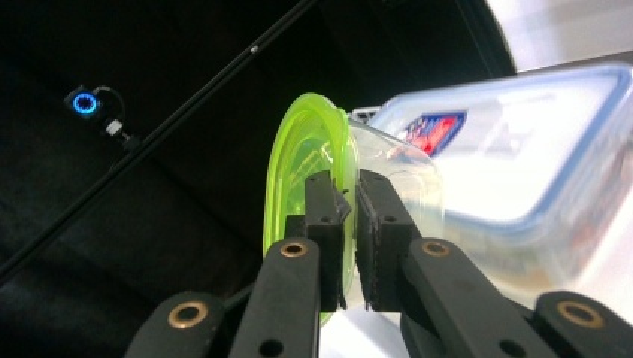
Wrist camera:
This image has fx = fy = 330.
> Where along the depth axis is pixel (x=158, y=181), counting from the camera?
Around 47.0 inches.
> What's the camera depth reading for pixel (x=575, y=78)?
I'd say 7.6 inches.
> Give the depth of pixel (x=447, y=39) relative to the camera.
Looks like 51.7 inches.
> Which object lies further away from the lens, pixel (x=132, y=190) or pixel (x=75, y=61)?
Probably pixel (x=132, y=190).
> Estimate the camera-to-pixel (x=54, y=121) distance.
Its depth is about 39.6 inches.
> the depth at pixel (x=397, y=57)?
Approximately 59.3 inches.
